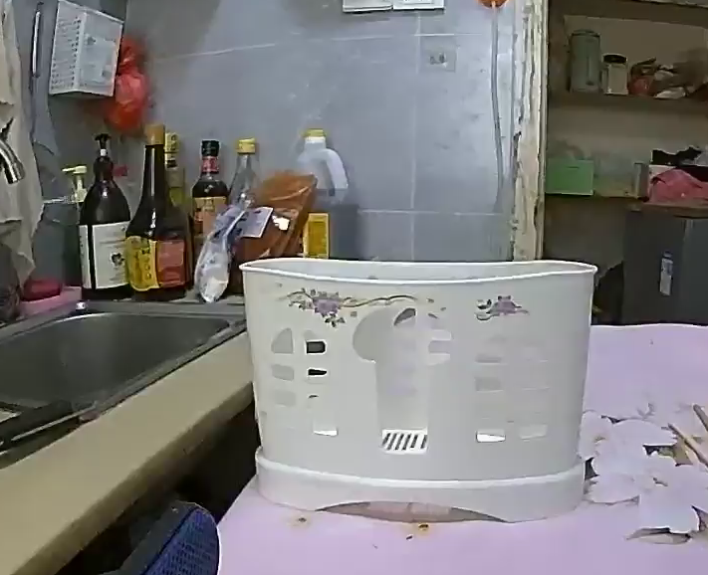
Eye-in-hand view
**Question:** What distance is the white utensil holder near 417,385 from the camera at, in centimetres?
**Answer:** 29.1 centimetres

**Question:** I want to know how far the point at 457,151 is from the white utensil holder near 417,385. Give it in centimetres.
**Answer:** 73.0 centimetres

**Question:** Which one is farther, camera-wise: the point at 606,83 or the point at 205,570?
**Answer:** The point at 606,83

